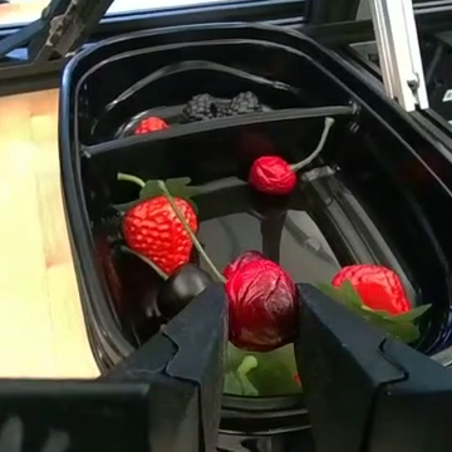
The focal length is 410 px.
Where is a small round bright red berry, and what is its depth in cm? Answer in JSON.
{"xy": [273, 176], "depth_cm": 21.4}
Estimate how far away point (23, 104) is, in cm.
27.8
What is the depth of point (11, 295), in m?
0.176
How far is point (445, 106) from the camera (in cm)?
42.9
